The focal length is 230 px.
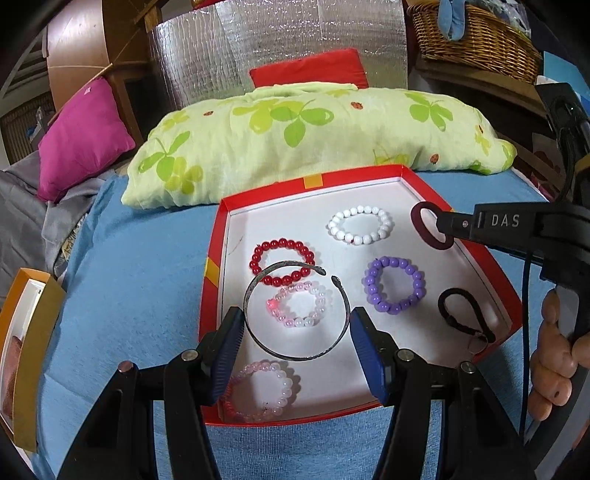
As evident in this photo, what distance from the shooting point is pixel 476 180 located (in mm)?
299

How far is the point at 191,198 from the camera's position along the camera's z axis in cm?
31.9

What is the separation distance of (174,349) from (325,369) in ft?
0.451

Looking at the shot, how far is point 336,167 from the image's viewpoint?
1.015ft

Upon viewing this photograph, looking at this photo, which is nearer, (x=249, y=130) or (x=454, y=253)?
(x=454, y=253)

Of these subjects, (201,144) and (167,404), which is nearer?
(167,404)

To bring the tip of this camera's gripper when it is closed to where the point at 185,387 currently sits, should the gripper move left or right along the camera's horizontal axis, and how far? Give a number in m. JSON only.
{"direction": "left", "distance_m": 0.035}

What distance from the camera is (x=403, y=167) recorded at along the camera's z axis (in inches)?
11.19

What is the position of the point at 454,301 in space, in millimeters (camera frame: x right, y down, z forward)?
(141, 42, 161)

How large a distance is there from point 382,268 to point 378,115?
0.744ft

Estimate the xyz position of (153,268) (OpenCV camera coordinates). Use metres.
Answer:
(-0.189, 0.020, 0.260)

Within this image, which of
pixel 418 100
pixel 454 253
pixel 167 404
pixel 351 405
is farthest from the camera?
pixel 418 100

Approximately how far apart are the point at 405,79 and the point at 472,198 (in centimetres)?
73.0

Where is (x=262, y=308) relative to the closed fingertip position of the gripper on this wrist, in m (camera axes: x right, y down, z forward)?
(-0.028, 0.014, 0.062)

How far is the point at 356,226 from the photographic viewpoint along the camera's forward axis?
0.244 meters

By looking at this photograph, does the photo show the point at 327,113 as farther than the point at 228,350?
Yes

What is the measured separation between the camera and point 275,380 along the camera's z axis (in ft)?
0.484

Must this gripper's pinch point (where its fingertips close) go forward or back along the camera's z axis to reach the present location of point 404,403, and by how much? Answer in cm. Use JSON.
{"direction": "back", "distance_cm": 8.1}

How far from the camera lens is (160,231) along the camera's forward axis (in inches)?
12.59

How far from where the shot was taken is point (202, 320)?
0.166m

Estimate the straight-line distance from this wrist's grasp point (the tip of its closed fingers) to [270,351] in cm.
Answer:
5.6

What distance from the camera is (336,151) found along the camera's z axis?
0.295 meters

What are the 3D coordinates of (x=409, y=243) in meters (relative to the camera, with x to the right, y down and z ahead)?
(0.120, -0.010, 0.215)

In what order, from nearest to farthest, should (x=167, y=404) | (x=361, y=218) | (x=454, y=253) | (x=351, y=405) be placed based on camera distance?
(x=167, y=404) → (x=351, y=405) → (x=454, y=253) → (x=361, y=218)

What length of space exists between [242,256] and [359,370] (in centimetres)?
16.5

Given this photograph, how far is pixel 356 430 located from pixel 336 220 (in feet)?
0.674

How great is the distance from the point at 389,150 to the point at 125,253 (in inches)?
17.54
